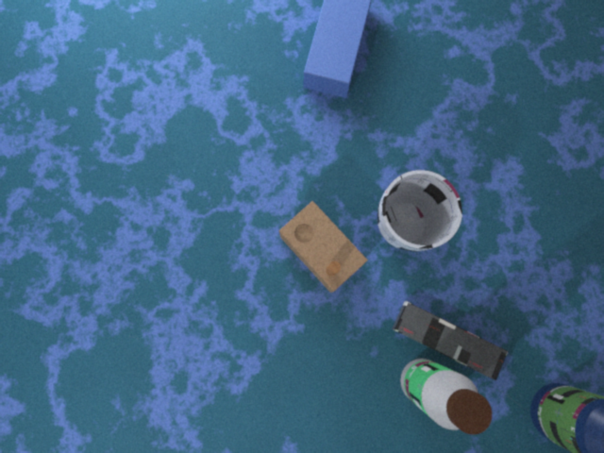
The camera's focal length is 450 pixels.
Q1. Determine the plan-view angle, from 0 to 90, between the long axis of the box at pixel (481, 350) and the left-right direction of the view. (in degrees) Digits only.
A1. 26

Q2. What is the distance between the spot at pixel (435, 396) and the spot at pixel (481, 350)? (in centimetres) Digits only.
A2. 12.0

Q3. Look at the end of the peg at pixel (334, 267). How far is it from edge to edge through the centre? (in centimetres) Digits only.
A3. 1.0

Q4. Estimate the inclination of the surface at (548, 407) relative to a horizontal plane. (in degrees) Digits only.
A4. 90

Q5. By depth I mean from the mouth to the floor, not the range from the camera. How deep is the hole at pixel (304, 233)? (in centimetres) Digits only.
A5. 0.3

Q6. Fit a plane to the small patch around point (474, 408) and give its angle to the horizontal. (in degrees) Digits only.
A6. 0

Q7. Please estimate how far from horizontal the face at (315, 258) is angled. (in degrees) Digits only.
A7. 0

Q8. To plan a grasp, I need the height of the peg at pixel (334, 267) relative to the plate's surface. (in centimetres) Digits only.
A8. 4.5

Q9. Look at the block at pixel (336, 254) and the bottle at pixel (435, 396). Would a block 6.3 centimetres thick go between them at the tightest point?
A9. Yes.

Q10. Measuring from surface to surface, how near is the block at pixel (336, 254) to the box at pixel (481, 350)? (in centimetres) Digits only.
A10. 6.0

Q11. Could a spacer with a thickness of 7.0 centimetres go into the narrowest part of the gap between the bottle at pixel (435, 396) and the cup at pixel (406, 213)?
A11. Yes.

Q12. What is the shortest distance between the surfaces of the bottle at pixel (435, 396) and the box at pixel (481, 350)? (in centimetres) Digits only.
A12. 1.1

